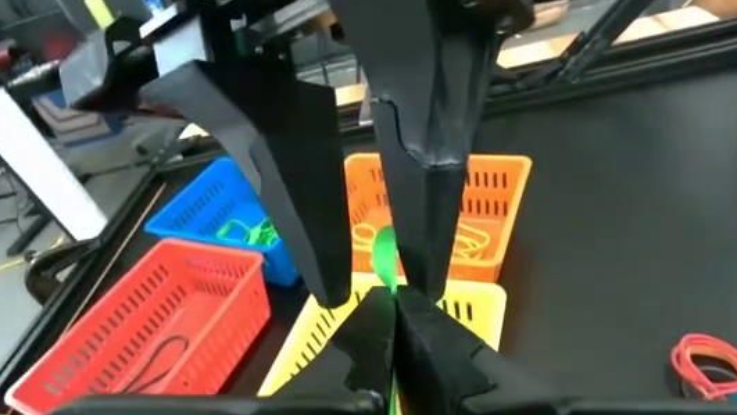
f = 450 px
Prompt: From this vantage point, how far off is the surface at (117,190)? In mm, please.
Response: 2488 mm

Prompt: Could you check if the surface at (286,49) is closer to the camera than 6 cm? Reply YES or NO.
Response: NO

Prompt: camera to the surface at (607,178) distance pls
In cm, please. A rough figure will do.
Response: 37 cm

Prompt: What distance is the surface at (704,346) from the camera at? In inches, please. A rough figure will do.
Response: 9 in

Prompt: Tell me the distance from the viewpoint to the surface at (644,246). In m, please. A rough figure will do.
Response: 0.31 m

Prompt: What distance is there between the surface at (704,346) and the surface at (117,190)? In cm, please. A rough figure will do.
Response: 276 cm

